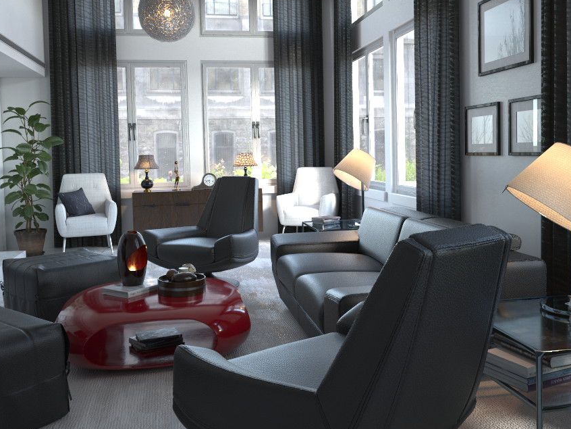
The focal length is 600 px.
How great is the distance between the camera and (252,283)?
4.65 meters

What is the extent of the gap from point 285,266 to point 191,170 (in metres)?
3.62

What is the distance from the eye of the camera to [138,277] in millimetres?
3120

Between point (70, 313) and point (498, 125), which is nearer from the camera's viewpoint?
point (70, 313)

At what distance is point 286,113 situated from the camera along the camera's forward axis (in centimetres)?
696

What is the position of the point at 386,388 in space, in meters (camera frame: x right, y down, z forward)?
(0.23, 0.40, 1.40)

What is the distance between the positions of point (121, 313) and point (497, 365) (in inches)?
65.3

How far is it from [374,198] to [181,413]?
4.48 m

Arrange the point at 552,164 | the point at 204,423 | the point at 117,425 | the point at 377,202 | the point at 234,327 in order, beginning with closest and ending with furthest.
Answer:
the point at 204,423, the point at 552,164, the point at 117,425, the point at 234,327, the point at 377,202

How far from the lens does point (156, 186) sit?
22.6 feet

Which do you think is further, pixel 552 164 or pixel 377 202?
pixel 377 202

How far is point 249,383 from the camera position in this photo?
5.14ft

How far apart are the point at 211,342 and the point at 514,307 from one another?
1.59 meters

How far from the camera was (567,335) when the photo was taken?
1.92 m

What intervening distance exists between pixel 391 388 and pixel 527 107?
2378 mm

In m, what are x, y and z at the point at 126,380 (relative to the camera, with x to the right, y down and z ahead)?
(-0.71, 0.74, 2.75)

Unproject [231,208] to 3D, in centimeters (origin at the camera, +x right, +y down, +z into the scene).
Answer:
(-43, -5, 479)

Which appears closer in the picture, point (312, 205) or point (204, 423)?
point (204, 423)

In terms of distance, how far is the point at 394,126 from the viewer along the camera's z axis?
5463 millimetres

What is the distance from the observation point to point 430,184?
4.44 meters

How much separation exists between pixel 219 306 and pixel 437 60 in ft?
7.93

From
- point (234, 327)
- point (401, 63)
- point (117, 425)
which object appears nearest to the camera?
point (117, 425)

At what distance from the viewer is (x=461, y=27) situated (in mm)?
3993
